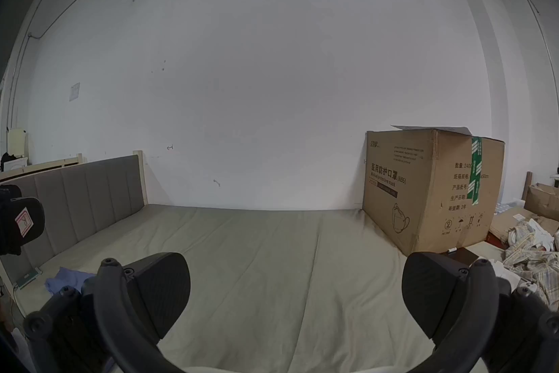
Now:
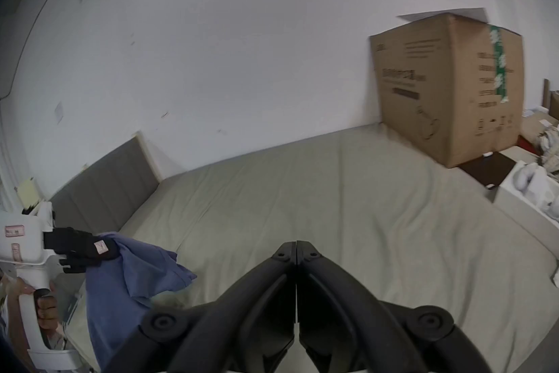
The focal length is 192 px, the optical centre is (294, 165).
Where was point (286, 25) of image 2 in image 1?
[300, 105]
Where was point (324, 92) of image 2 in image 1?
[317, 173]
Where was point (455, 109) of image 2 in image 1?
[425, 211]
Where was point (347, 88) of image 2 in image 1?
[338, 173]
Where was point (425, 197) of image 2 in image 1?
[384, 282]
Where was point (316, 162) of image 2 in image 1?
[295, 235]
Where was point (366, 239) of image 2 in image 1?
[326, 309]
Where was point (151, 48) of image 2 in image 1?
[179, 81]
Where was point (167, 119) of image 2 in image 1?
[171, 151]
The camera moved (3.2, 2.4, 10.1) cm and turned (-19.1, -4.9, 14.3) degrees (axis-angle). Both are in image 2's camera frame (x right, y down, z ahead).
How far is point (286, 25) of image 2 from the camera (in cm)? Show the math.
Match in image 1: (300, 105)
Lens distortion: too large to triangulate
Depth ≈ 81.6 cm
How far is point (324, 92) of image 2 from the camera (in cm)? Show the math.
Match in image 1: (317, 173)
Lens distortion: small
Corrected for the turn = (317, 173) rotated by (19.1, 4.9, -14.3) degrees = (328, 99)
Parallax in y = 99 - 92 = 7 px, too small to triangulate
Depth ≈ 98.9 cm
